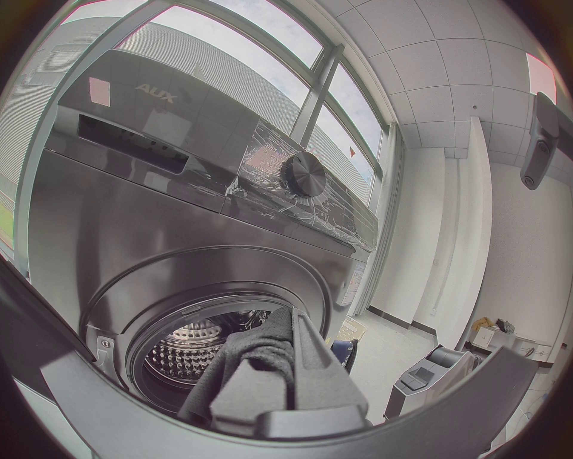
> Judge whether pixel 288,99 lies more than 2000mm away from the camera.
No
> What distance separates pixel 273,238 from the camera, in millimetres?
Approx. 186mm
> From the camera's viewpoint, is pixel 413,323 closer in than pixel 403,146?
Yes
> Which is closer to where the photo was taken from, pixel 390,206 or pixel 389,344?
Pixel 389,344
